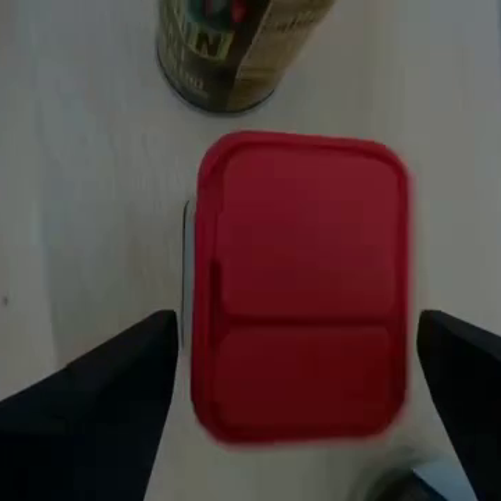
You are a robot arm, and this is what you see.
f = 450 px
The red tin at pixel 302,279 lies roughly 1.9 cm from the fingertips.
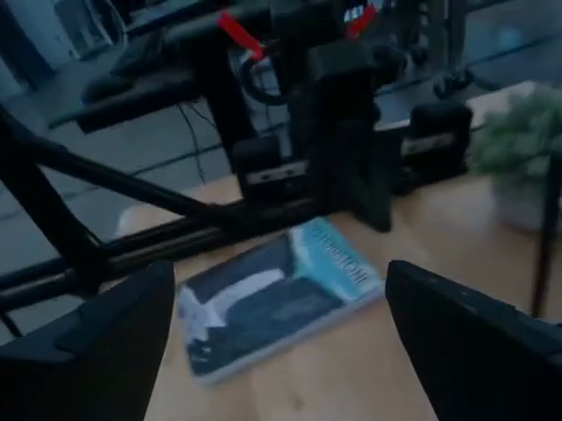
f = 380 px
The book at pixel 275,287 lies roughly 33.6 cm from the fingertips.
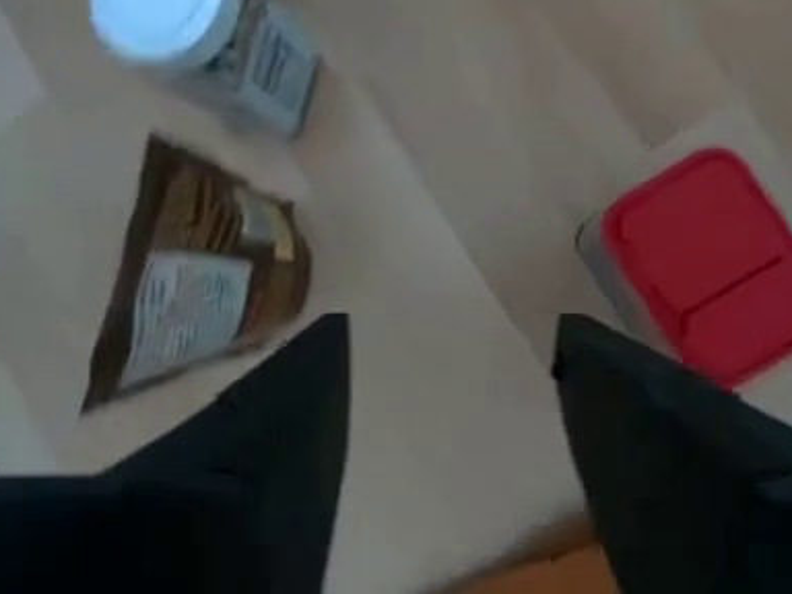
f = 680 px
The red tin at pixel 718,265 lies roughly 12.7 cm from the fingertips.
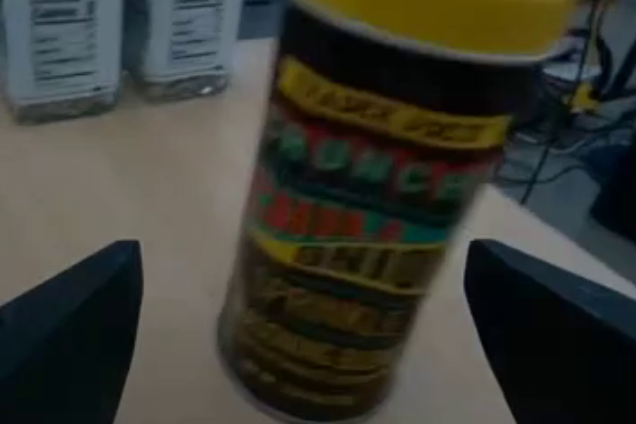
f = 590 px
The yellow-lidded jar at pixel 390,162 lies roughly 2.4 cm from the fingertips.
